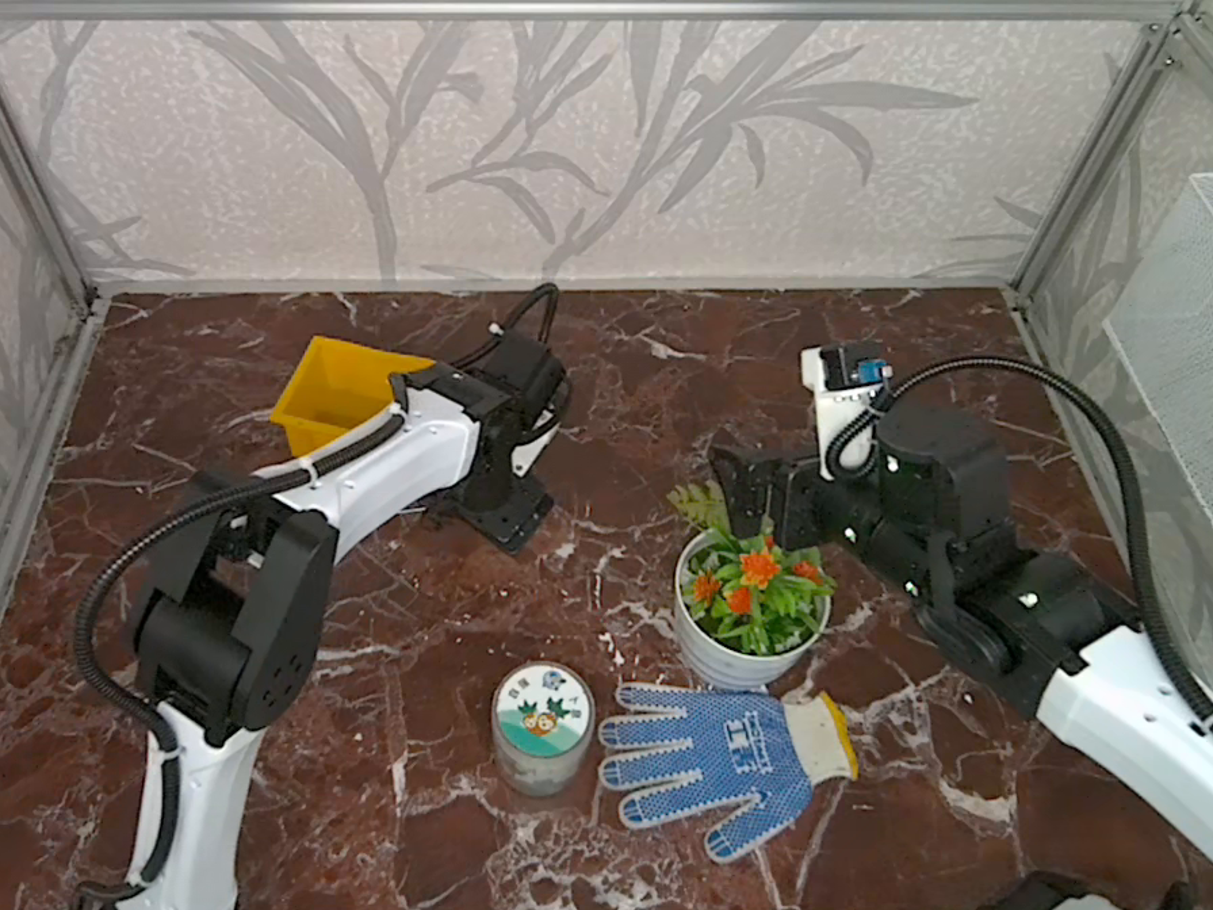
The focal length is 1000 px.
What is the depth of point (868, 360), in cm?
65.9
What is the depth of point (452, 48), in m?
1.033
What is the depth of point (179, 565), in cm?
55.2
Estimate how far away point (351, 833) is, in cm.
83.4
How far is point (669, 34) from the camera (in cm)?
102.5
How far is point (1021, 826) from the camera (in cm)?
84.0
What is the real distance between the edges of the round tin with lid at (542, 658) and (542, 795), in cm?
11.0
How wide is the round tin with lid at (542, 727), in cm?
8.4
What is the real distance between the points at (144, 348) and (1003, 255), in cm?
106.2
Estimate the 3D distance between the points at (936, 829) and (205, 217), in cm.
99.2
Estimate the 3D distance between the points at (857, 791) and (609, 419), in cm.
44.4
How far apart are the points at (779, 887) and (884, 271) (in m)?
0.771
